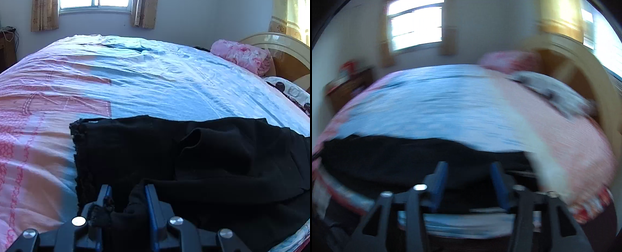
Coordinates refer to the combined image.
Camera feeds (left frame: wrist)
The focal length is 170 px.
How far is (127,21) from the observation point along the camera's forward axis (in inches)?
73.85

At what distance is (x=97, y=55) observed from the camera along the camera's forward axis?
0.446 metres

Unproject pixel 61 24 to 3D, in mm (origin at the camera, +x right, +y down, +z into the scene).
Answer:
(-1112, -1387, 1617)

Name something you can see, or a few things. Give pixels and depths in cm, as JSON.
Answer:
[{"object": "pink flowered pillow", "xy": [243, 56], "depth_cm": 121.3}, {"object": "soft black cloth pants", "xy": [227, 157], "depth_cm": 17.1}]

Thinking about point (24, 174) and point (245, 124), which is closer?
point (24, 174)

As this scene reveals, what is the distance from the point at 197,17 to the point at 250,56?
1.323 metres

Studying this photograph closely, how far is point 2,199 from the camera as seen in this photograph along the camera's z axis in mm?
92

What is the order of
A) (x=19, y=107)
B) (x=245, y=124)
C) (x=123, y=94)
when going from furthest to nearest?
(x=123, y=94), (x=245, y=124), (x=19, y=107)

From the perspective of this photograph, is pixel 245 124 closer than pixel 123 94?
Yes

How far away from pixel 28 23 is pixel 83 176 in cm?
243.5

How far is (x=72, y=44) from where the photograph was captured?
23.28 inches

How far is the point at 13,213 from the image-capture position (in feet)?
0.294

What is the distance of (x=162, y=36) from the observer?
2.094 meters

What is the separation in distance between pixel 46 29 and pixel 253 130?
228.6 cm

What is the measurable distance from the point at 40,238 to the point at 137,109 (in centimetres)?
22.6

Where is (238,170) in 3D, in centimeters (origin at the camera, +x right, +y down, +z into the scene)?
(10.1, 4.8, 17.4)

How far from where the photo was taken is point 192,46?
226.6 centimetres

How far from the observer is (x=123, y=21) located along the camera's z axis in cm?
186.0
